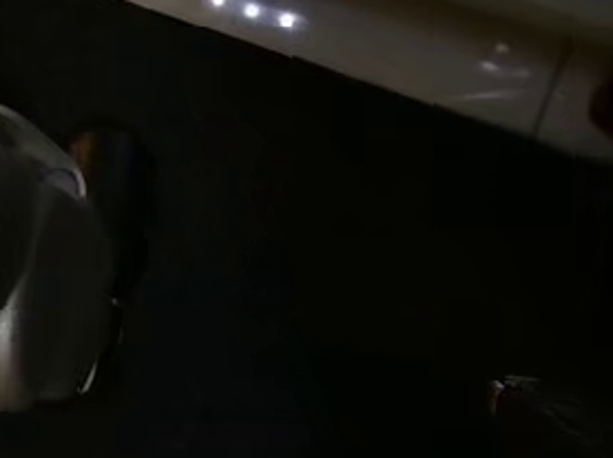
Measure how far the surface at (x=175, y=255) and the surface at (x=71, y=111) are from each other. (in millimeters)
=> 115 millimeters
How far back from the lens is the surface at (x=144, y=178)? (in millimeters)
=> 578 millimeters
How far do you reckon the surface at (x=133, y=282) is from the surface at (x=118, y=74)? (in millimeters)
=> 136 millimeters
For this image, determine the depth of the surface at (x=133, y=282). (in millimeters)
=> 588 millimeters
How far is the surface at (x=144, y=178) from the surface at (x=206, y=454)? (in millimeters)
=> 194 millimeters
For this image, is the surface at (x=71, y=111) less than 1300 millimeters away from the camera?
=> Yes
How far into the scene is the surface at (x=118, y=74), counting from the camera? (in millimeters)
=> 562 millimeters
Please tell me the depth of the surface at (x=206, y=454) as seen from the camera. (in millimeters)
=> 607 millimeters
